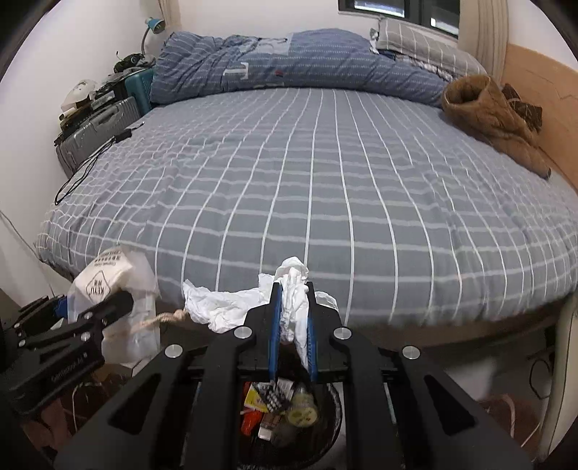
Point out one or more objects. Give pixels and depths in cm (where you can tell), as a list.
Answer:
- crumpled white tissue [294,311]: 10.3 cm
- brown garment [491,116]
- blue duvet [289,62]: 73.6 cm
- black cable [90,163]
- grey checked sheet [325,199]: 29.3 cm
- black mesh trash bin [289,416]

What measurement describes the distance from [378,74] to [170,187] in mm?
914

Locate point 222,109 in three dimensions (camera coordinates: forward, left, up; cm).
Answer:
(67.5, 25.6, 45.2)

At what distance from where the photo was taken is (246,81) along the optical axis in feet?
2.693

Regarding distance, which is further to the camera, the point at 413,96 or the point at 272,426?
the point at 413,96

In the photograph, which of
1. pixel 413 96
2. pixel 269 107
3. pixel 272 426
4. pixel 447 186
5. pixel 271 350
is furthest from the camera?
pixel 413 96

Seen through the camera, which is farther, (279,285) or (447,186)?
(447,186)

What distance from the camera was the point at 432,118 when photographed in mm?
620

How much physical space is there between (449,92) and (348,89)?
1.480ft

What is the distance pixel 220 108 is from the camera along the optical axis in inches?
27.15

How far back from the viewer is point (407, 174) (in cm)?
33.9

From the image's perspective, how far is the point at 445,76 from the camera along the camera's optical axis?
66.3 centimetres

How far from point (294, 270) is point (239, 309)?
3.8 cm

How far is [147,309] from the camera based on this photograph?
0.135 m

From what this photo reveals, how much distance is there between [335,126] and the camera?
1.606 ft

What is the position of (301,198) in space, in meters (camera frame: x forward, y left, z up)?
(0.298, -0.010, 0.050)

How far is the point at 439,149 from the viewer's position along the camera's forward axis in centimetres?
41.9

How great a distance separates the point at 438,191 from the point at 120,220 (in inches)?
20.99
